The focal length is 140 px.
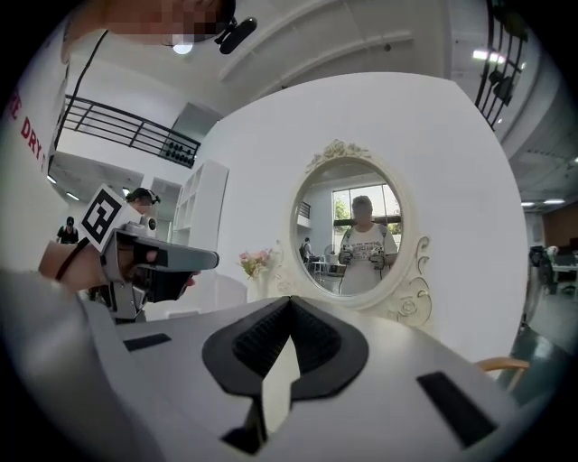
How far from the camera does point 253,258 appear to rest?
64.7 centimetres

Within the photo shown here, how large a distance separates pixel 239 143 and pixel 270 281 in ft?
4.529

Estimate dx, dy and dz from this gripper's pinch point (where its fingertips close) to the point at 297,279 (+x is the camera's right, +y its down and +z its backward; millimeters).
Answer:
(39, 171, -482)

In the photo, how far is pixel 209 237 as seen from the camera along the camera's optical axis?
110.7cm

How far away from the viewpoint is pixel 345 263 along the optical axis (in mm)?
516

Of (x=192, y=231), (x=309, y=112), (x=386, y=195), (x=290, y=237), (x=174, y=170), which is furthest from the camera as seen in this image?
(x=174, y=170)

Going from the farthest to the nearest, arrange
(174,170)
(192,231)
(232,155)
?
(174,170) → (232,155) → (192,231)

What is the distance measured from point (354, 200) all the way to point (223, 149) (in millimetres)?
1817

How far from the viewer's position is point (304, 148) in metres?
0.697

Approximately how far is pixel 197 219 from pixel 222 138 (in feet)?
4.948

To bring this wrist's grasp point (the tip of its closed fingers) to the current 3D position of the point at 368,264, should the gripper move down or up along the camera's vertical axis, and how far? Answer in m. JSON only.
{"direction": "down", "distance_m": 0.080}

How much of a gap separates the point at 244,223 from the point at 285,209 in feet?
1.279

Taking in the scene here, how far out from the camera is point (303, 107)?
0.779 metres

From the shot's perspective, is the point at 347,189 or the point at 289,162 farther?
the point at 289,162

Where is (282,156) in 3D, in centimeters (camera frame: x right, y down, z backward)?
(-5.1, -45.9, -80.2)

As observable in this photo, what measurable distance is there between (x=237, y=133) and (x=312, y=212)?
59.63 inches

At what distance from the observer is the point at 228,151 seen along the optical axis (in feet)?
4.720

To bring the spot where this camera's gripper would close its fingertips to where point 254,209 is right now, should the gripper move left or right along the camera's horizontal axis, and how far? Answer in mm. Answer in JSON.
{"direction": "left", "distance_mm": 231}

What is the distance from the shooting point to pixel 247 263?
65.3 cm

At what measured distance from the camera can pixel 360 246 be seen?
491mm

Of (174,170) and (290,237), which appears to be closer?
(290,237)

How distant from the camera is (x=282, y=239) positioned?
66.8 cm

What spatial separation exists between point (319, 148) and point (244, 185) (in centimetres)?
64.0

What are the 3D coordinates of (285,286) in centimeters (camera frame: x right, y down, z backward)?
(-2.1, 27.1, -61.5)

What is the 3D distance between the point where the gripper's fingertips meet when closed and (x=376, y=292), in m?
0.445

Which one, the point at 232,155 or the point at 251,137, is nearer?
the point at 251,137

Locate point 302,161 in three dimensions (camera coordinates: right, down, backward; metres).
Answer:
(0.068, -0.361, -0.688)
